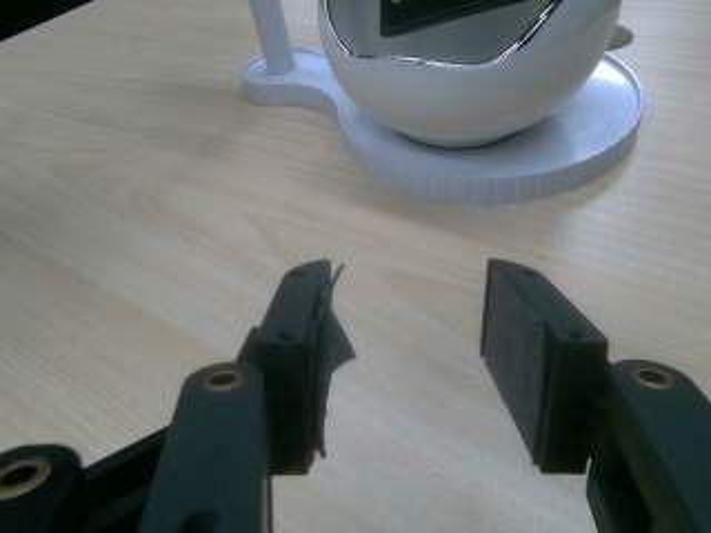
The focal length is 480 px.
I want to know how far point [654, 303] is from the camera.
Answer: I'd say 18.2 centimeters.
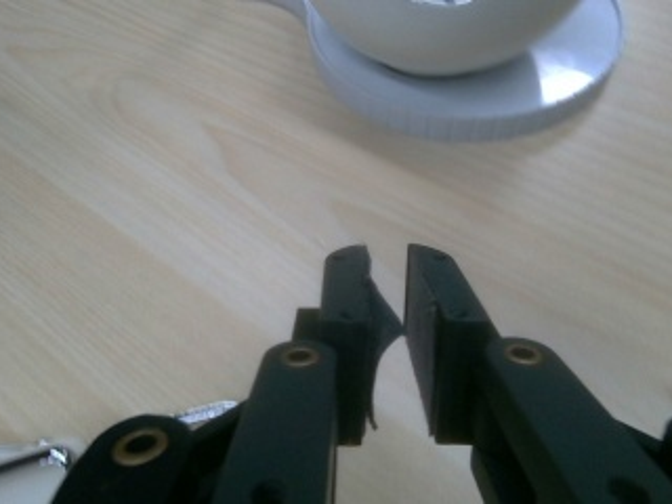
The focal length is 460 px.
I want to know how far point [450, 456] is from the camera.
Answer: I'd say 15.3 centimeters.
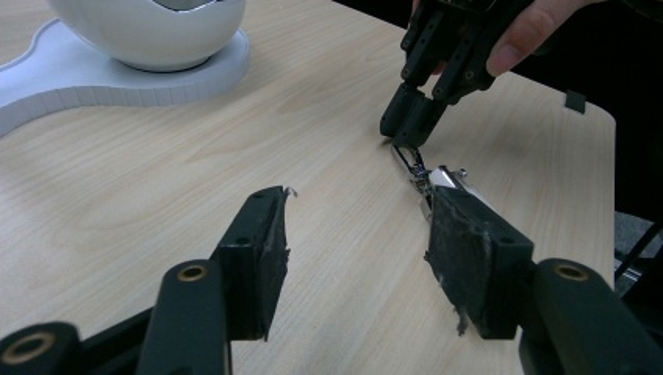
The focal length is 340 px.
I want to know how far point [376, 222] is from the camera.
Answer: I'd say 21.1 centimeters.
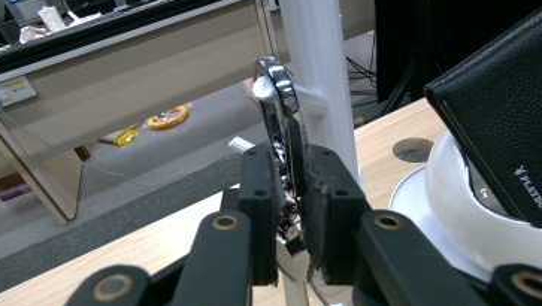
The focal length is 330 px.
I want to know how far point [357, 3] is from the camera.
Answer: I'd say 178.8 centimeters.
